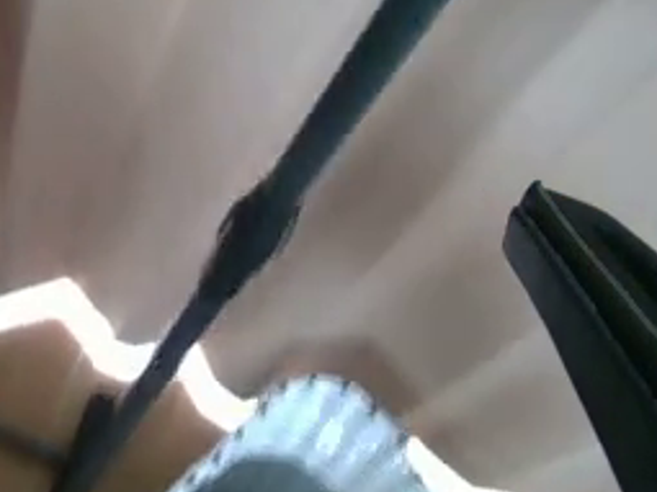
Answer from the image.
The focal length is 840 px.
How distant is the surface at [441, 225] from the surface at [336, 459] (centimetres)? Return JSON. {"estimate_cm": 24.7}
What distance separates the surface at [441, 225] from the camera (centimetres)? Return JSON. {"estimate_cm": 83.9}
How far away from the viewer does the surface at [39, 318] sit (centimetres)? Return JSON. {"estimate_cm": 107.1}
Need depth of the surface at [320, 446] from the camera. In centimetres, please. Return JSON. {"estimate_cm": 82.5}
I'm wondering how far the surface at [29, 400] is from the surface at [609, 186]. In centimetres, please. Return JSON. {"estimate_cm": 70.6}
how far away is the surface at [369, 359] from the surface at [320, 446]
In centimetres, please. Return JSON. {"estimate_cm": 26.7}
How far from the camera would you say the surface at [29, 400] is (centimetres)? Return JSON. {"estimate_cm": 102.3}
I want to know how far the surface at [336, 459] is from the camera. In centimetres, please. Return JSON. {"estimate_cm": 83.1}
